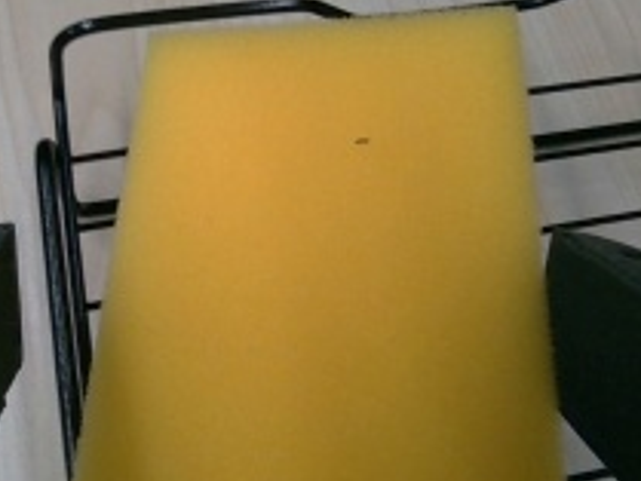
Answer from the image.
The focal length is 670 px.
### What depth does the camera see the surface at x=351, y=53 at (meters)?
0.127 m

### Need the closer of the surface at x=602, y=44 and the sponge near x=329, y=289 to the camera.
the sponge near x=329, y=289

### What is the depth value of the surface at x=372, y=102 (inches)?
4.9 in

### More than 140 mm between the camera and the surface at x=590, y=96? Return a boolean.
true

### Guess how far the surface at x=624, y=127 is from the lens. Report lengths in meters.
0.222 m

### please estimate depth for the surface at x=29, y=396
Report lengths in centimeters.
16.1 cm

